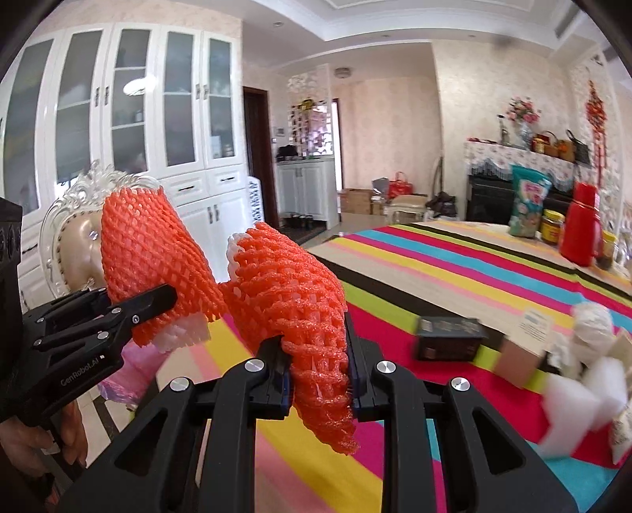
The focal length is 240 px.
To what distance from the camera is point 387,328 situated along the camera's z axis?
1.011 feet

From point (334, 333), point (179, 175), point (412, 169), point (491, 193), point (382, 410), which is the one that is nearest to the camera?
point (382, 410)

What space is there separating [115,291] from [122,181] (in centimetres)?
76.0

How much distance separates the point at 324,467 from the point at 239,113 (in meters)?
2.135

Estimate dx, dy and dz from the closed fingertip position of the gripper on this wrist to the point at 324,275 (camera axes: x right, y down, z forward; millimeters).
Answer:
(1, -30, -21)

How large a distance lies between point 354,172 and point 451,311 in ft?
13.526

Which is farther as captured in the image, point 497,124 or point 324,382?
point 497,124

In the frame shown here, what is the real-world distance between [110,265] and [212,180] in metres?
1.731

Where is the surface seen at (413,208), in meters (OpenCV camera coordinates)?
(1.032, -0.567, 2.466)

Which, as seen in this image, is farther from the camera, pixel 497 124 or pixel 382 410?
pixel 497 124

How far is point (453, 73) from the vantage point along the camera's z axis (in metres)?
1.705

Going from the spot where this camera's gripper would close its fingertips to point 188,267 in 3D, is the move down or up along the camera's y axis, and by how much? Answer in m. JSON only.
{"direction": "up", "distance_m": 0.032}

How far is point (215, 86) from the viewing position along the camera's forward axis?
1372mm

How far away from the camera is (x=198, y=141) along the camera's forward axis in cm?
140.4

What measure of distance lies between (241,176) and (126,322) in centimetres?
196.1

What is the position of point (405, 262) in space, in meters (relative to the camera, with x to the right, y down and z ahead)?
(0.184, 0.003, 0.489)

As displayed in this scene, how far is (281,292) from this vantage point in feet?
0.312

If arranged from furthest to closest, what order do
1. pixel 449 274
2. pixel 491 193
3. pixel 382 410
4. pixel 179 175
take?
pixel 491 193, pixel 179 175, pixel 449 274, pixel 382 410

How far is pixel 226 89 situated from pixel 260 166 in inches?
65.84

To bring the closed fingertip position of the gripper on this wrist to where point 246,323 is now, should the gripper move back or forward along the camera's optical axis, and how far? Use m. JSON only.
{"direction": "back", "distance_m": 0.023}

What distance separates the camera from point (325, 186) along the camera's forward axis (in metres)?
3.109

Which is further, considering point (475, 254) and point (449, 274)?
point (475, 254)

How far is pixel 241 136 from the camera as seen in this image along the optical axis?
5.708 feet

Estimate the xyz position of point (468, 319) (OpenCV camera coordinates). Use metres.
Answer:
(0.178, 0.070, 0.245)

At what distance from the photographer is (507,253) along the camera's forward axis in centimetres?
48.4

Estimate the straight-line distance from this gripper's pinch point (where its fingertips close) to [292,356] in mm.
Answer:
50

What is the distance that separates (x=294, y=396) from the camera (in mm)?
75
